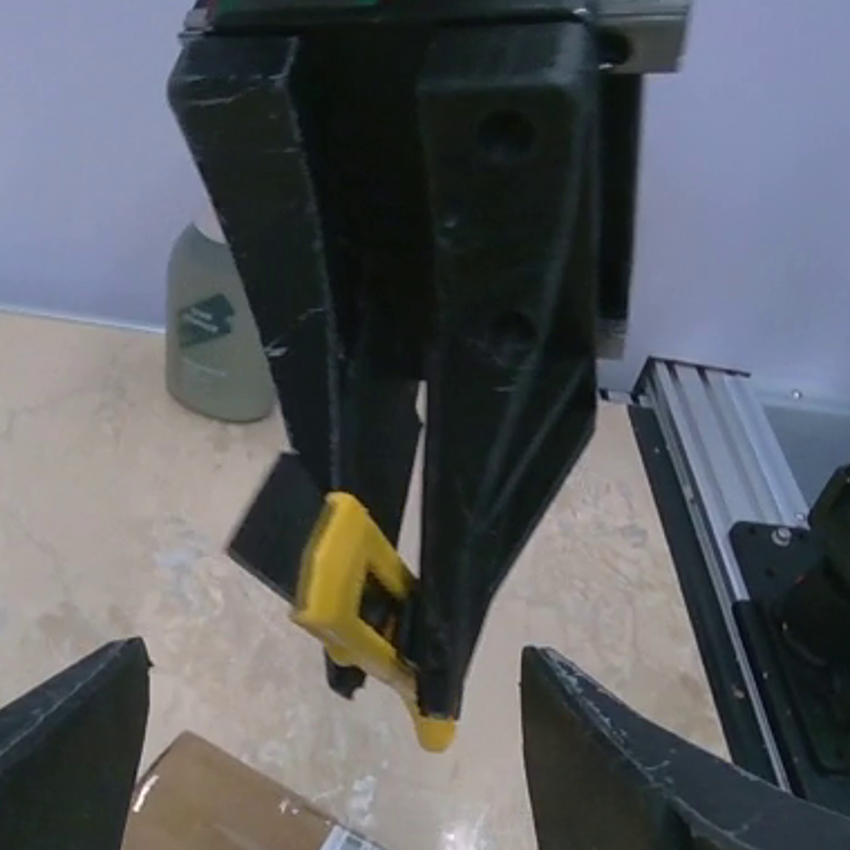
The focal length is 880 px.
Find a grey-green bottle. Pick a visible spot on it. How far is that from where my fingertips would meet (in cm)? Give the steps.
Where the fingertips would meet: pixel (330, 663), depth ~ 14.8 cm
Grey-green bottle: pixel (218, 372), depth ~ 60.0 cm
Ahead = object depth - fingertip depth = 60.0 - 14.8 = 45.2 cm
Right of the fingertips ~ -10.2 cm
Down from the fingertips ~ -12.5 cm
Straight-line distance = sqrt(ahead**2 + right**2 + down**2) = sqrt(45.2**2 + (-10.2)**2 + (-12.5)**2) = 48.0 cm
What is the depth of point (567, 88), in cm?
11.5
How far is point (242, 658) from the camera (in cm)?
50.7
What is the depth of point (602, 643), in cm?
56.8
